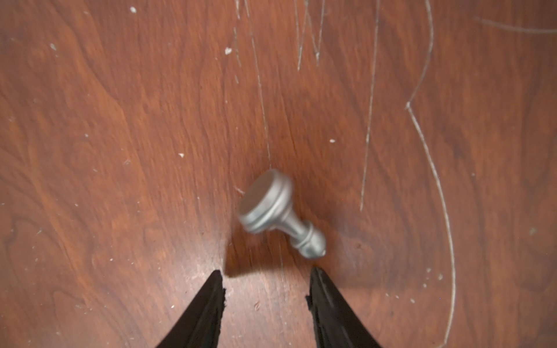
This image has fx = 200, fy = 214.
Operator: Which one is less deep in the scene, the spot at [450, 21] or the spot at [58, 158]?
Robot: The spot at [450, 21]
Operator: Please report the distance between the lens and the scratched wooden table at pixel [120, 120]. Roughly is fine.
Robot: 9 cm
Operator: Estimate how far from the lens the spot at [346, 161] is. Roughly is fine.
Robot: 8 cm
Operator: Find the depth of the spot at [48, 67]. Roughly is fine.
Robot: 9 cm
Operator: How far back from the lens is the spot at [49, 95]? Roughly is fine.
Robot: 9 cm
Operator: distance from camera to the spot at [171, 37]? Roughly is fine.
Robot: 8 cm
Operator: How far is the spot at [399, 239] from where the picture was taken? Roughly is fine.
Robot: 9 cm
